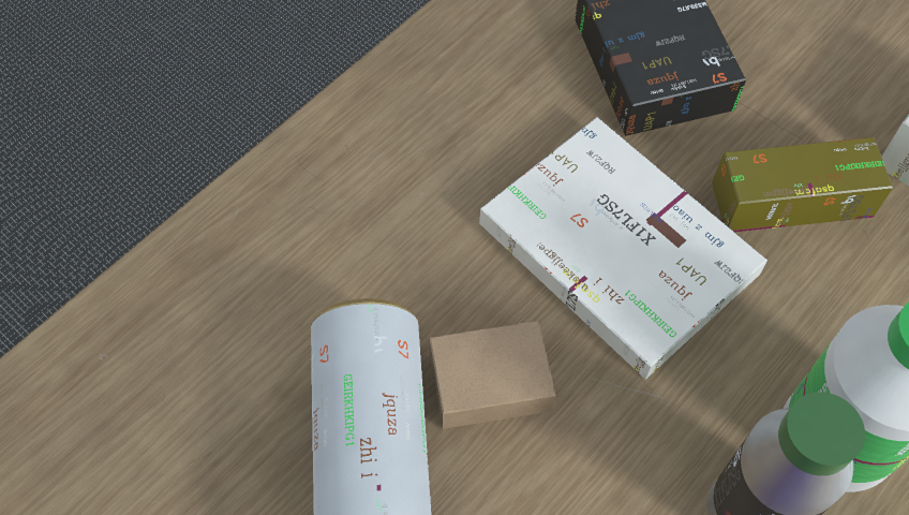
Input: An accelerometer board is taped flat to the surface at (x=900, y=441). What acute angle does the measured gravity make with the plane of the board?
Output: 0°
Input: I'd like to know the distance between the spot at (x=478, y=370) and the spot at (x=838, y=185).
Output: 0.217m
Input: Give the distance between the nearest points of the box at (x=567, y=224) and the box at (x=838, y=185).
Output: 0.006m
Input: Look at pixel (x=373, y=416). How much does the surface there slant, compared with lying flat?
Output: 8°
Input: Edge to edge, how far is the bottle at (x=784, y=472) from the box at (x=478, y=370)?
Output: 0.085m
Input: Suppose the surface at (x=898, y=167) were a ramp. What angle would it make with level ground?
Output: 90°
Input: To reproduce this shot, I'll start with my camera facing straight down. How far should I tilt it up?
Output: 29°
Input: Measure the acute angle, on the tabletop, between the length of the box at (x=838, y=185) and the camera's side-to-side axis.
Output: 7°
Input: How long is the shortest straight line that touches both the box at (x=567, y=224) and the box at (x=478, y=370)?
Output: 0.025m
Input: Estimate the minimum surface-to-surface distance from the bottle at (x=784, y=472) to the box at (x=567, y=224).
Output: 0.060m
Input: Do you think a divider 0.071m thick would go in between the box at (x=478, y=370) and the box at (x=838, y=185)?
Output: yes
